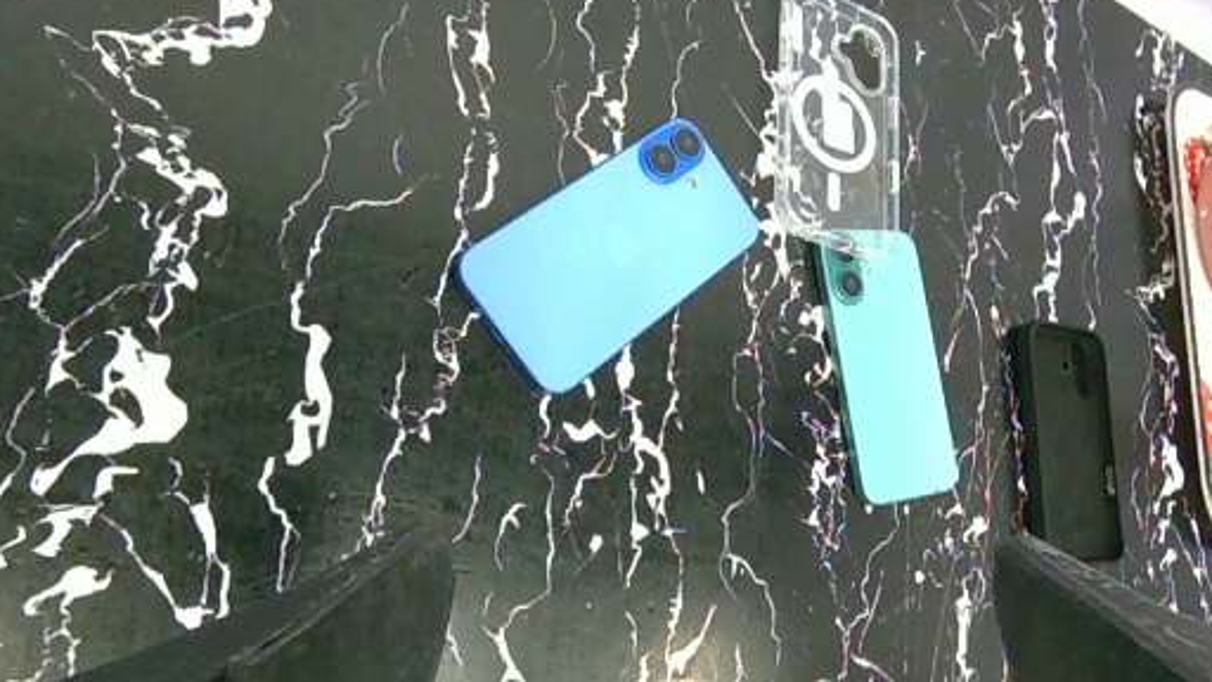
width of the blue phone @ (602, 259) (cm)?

Roughly 7.1 cm.

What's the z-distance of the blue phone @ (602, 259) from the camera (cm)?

40.7 cm or so.

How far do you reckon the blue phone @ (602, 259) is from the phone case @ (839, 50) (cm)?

Estimated: 21.2 cm.

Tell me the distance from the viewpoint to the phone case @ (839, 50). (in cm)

Roughly 51.8 cm.

